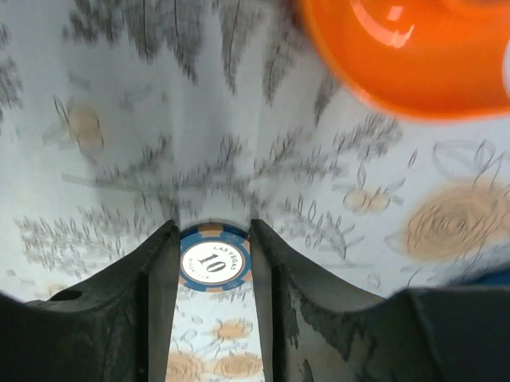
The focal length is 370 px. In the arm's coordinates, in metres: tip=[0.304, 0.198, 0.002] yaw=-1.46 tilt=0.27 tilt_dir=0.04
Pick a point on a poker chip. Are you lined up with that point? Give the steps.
Poker chip: pixel (214, 242)
Going straight down, the gripper lands at: (214, 228)
Offset right in the picture ≈ 0.000 m
Offset up in the picture ≈ -0.007 m
Picture right, in the arm's axes = (cos(yaw), sin(yaw)) = (cos(-1.46), sin(-1.46)) = (0.111, -0.994)
Picture up, in the arm's axes = (-sin(yaw), cos(yaw)) = (0.994, 0.111)
Move = offset right · picture right + offset up · picture up = 0.000 · (0.111, -0.994) + (-0.007) · (0.994, 0.111) = (-0.007, -0.001) m
Goal = tip + move = (0.304, 0.198) + (-0.007, -0.001) = (0.297, 0.197) m
Length of the move = √((-0.007)² + (-0.001)²) = 0.007 m
Lined up (within 0.02 m)? 0.007 < 0.02, so yes
